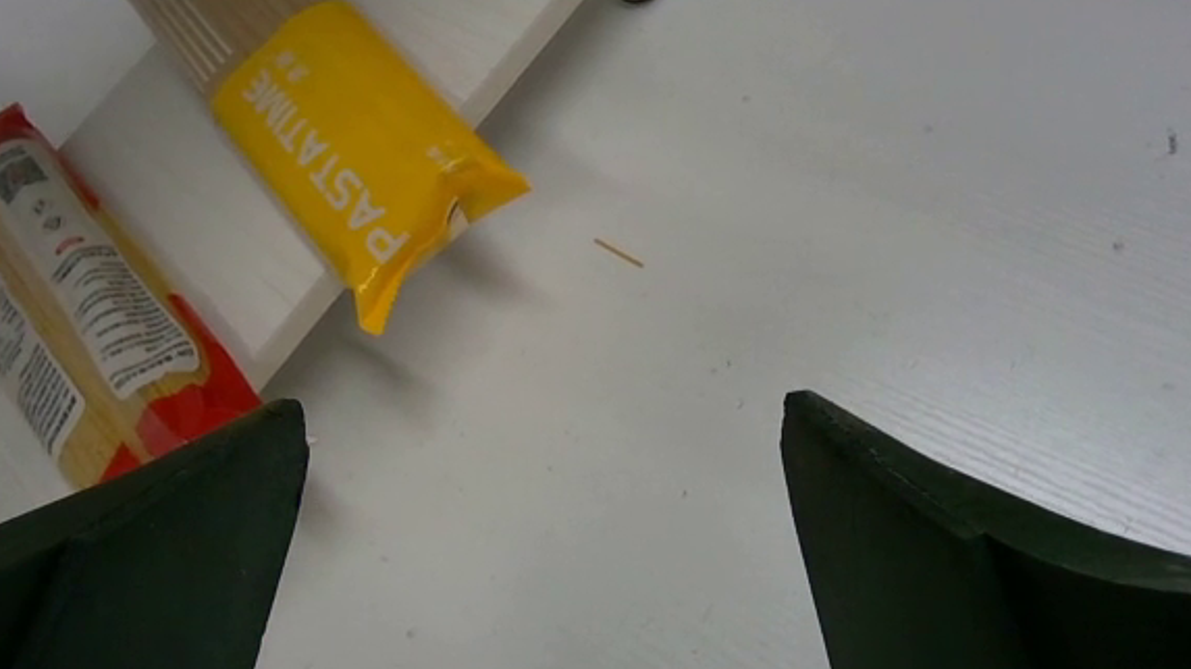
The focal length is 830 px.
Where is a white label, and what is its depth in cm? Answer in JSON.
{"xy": [131, 333], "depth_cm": 32.0}
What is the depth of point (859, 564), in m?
0.110
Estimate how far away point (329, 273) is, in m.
0.348
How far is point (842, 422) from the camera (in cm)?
12.5
